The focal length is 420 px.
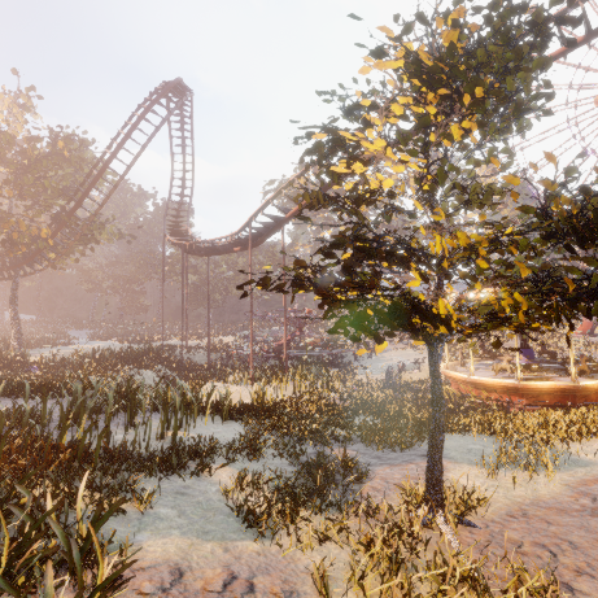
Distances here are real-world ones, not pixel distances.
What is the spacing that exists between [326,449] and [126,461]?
4.36 meters

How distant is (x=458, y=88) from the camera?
17.1ft

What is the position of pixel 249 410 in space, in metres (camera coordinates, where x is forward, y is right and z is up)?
(13.58, -1.52, -3.41)

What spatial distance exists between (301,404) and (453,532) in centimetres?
1100

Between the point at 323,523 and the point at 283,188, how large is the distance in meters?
17.5

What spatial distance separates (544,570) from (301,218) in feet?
17.7

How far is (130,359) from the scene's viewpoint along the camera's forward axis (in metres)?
29.1

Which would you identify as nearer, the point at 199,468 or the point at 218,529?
the point at 218,529

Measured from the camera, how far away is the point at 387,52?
500 cm

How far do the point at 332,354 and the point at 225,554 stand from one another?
31688 millimetres

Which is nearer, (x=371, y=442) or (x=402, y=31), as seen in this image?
(x=402, y=31)

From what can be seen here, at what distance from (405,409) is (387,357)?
16611 mm

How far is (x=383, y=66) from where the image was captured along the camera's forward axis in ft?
17.5

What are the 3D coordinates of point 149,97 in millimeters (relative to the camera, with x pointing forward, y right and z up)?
(29927, -11144, 15148)

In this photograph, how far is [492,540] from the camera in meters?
6.28

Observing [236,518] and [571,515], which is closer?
[236,518]

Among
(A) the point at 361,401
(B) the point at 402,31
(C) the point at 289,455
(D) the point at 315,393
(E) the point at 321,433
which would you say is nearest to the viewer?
(B) the point at 402,31

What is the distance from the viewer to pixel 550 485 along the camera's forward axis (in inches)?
312

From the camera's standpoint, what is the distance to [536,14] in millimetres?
4890

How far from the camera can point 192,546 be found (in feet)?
17.9

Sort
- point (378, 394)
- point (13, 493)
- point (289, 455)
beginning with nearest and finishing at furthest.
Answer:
point (13, 493) < point (289, 455) < point (378, 394)

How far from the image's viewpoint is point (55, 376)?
21406mm

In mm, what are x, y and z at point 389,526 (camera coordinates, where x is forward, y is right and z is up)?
(6169, 1286, -3126)
